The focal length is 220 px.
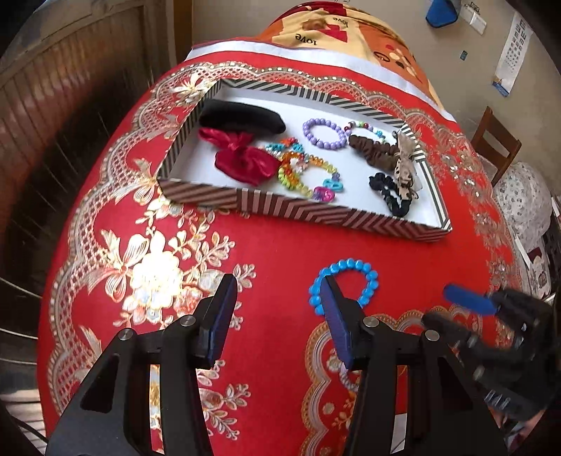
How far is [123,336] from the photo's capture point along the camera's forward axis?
2.43 inches

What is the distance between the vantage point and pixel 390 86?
1.183 feet

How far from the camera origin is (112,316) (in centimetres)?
14.1

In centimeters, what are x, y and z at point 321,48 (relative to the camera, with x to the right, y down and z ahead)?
(9.5, -39.6, 34.2)

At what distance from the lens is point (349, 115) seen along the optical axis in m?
0.317

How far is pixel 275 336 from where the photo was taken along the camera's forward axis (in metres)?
0.161

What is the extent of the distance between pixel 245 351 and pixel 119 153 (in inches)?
11.40

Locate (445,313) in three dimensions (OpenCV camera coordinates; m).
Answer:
(0.201, 0.100, 0.187)

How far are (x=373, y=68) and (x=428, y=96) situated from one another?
0.188 meters

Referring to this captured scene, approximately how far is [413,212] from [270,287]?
20.9 centimetres

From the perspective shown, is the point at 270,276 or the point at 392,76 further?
the point at 392,76

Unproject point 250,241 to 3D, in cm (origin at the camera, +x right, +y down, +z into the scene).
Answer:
(-2.5, 1.0, 19.6)

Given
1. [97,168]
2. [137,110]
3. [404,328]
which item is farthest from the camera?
[137,110]

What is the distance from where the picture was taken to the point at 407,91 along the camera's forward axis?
36.3cm

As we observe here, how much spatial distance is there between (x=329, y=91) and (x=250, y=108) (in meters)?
0.194

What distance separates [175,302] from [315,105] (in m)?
0.338

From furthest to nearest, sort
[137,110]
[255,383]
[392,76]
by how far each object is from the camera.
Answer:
[392,76]
[137,110]
[255,383]

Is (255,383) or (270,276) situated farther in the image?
(270,276)

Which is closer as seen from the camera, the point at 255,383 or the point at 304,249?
the point at 255,383

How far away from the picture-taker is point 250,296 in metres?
0.173

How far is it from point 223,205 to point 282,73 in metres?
0.302

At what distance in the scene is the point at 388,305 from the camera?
0.185m

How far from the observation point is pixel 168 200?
203mm
